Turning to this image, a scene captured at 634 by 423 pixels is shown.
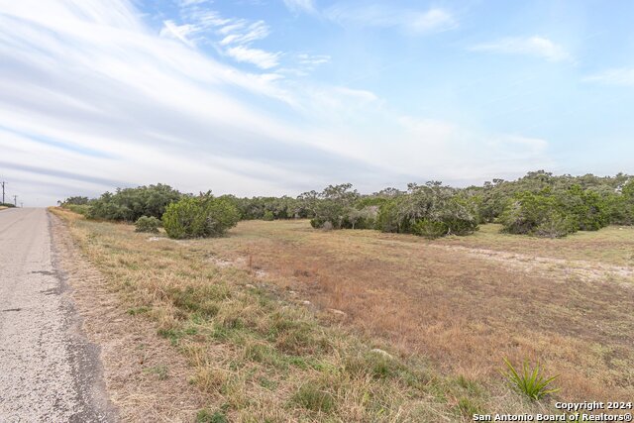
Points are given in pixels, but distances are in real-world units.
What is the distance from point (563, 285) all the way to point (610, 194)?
37570 mm

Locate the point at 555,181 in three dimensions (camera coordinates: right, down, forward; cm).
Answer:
(4414, -551, 5459)

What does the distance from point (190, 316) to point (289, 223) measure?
138 ft

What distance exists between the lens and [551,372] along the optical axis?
503 cm

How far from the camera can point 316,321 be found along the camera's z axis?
5.90 metres

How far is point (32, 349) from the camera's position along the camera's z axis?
11.4 feet

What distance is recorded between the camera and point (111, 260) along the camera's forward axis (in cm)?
834

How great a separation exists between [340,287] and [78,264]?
7731mm

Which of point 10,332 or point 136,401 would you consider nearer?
point 136,401

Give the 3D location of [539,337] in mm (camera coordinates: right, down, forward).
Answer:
(5065, 2865, 6711)

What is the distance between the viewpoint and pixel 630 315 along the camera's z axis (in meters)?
8.21

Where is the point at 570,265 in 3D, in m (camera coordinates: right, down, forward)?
(12.13, 2.61, 14.12)

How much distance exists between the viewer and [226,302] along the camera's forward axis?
5.52 metres

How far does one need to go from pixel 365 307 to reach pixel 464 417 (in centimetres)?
533

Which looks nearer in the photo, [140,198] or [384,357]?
[384,357]

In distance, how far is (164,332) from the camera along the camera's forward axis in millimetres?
3971

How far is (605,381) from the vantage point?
197 inches

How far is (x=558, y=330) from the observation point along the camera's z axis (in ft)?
24.0

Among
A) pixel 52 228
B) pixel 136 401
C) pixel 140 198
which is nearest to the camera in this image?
pixel 136 401

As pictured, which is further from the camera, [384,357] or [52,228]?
[52,228]

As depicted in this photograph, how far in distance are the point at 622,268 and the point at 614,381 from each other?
40.2 feet

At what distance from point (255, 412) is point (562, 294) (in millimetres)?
11812

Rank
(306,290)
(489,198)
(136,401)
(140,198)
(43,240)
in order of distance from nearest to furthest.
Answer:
(136,401) → (306,290) → (43,240) → (140,198) → (489,198)
